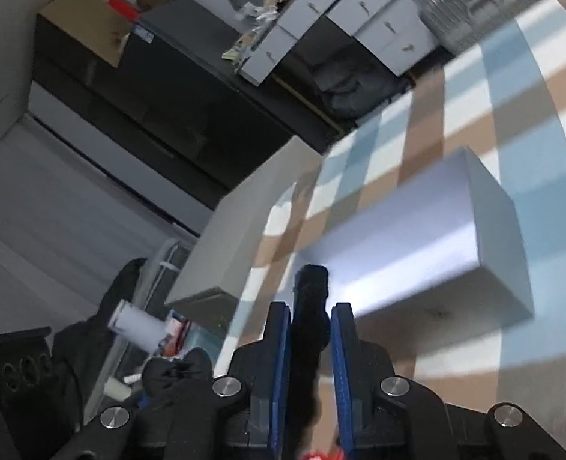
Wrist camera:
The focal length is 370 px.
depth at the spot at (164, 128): 2.56 m
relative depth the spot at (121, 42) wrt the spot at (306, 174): 1.48 m
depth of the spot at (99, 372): 1.60 m
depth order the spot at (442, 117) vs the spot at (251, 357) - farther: the spot at (442, 117)
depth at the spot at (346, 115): 2.02 m
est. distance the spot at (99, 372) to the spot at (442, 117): 1.85 m
